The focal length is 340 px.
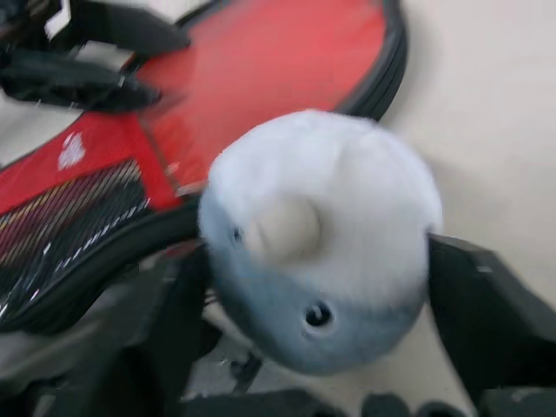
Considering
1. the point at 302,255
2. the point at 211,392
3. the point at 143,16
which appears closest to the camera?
the point at 302,255

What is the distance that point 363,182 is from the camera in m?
0.081

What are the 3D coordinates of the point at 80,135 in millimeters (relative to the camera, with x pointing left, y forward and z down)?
(105, 185, -40)

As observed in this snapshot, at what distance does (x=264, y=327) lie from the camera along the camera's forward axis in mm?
87

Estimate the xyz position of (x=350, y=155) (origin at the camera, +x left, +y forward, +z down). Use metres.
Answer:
(-0.019, 0.083, -0.013)

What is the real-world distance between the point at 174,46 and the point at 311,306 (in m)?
0.192

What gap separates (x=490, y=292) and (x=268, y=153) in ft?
0.191

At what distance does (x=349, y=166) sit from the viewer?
0.082 meters

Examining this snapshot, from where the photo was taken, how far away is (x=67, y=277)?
0.153 metres

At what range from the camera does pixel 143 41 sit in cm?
20.9

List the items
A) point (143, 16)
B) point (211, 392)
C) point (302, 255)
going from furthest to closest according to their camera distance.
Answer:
1. point (143, 16)
2. point (211, 392)
3. point (302, 255)

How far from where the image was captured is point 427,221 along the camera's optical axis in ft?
0.298

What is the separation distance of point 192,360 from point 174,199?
0.255 ft

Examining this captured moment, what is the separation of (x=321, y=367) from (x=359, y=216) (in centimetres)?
4.0

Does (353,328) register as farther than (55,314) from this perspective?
No

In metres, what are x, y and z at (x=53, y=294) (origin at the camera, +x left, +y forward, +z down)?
(0.100, 0.154, 0.039)

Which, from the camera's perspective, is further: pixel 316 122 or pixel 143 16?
pixel 143 16

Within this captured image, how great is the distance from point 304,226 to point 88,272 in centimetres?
11.9

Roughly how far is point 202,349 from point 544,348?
0.379ft

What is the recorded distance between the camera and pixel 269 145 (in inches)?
3.47

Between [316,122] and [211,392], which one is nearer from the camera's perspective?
[316,122]

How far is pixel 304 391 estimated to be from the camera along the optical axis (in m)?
0.058

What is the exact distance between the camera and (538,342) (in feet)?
0.195
